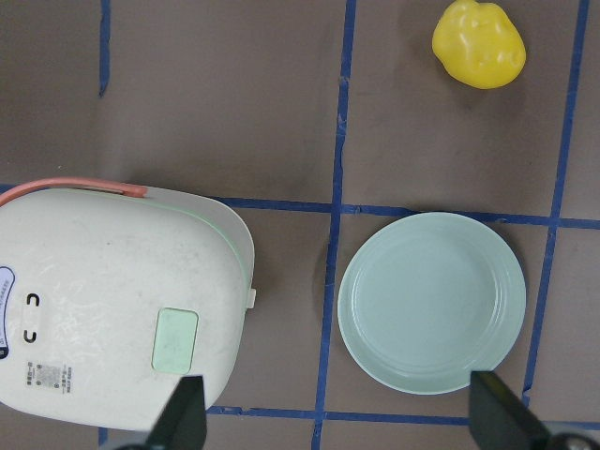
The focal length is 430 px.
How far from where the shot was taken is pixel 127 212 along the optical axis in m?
0.285

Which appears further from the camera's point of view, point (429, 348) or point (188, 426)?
point (429, 348)

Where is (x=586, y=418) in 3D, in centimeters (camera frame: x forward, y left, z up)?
(50.4, -32.9, -23.1)

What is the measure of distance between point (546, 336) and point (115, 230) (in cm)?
46.3

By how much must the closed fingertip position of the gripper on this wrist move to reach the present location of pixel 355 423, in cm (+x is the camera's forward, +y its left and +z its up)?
(33.9, -4.7, -17.2)

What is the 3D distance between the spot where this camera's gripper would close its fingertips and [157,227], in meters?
0.173

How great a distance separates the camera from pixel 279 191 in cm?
45.8

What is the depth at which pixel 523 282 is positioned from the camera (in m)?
0.460

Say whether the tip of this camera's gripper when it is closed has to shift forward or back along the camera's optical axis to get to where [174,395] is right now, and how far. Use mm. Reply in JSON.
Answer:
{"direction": "back", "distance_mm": 29}

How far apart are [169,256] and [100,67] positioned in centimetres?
26.6

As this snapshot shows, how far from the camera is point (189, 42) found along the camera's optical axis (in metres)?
0.435

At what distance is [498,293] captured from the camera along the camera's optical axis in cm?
46.8

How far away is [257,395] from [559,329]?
34.9cm

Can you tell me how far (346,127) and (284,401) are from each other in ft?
1.028

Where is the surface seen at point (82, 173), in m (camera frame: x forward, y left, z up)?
(0.452, 0.232, 0.050)

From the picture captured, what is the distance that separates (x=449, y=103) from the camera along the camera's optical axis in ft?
1.472

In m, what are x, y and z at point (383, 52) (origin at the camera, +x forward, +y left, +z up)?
(0.440, -0.079, 0.173)

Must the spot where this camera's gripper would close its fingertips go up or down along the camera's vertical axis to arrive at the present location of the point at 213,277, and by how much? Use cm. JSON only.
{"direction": "up", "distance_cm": 2.3}

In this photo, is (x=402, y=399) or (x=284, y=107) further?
(x=402, y=399)

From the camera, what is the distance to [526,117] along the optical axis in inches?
17.80

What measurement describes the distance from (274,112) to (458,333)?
0.311 m

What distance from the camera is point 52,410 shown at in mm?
293

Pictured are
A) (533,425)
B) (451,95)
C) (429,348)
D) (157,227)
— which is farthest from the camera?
(429,348)

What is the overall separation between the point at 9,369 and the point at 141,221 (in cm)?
13.3

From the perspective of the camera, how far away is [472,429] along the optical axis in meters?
0.146

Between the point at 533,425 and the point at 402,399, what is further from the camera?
the point at 402,399

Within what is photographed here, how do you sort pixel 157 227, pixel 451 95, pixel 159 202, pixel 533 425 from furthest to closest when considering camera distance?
pixel 451 95 → pixel 159 202 → pixel 157 227 → pixel 533 425
